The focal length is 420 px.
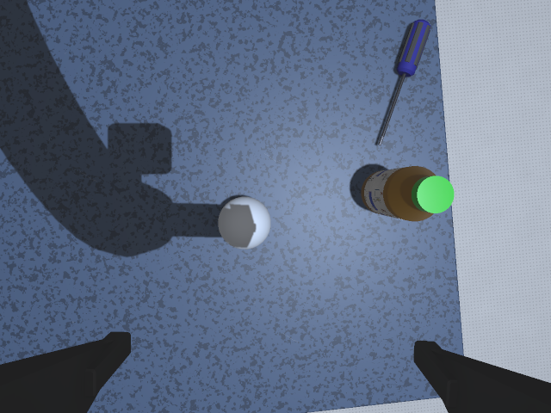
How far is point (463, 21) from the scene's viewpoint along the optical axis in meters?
1.101

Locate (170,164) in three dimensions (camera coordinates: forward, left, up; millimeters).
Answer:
(476, 118, 47)

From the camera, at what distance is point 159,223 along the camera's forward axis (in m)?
0.479

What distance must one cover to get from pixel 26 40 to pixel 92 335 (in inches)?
13.38

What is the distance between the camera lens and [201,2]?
46.9 cm

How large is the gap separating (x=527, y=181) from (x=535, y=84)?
0.255m

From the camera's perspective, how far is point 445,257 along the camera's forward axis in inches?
19.27

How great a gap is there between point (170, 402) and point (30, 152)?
326 millimetres

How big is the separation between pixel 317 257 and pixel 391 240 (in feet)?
0.289

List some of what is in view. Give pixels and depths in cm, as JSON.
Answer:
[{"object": "screwdriver", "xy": [410, 58], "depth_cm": 45.7}, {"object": "ball", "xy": [244, 223], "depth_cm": 42.4}, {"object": "bottle", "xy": [407, 193], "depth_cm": 35.6}]

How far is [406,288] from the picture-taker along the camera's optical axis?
0.490 m

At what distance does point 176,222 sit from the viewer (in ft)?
1.571

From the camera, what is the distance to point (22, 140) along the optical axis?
18.52 inches

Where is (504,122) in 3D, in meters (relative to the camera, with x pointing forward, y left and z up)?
(1.115, -0.609, 0.223)

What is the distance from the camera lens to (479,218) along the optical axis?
1.125 meters
